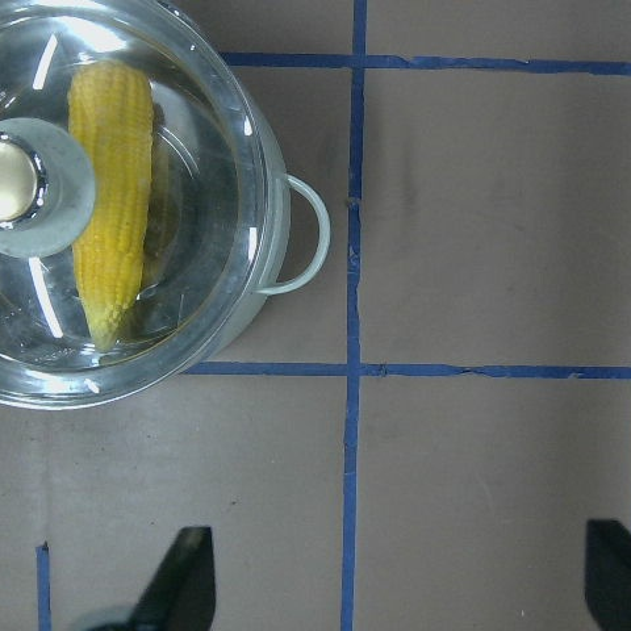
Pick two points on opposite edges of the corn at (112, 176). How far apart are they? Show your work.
True size ≈ 17.1 cm
Endpoints: (109, 60), (117, 336)
Size in pixels = √((117 - 109)² + (336 - 60)²) = 276 px
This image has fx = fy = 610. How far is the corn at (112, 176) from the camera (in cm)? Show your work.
Distance from the camera = focal length × true size / size in pixels = 610 × 17.1 / 276 = 37.8 cm
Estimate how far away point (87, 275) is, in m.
0.379
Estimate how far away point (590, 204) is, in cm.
47.8
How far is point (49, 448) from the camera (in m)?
0.474
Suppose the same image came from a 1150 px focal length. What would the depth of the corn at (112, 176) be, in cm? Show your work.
Distance from the camera = focal length × true size / size in pixels = 1150 × 17.1 / 276 = 71.2 cm
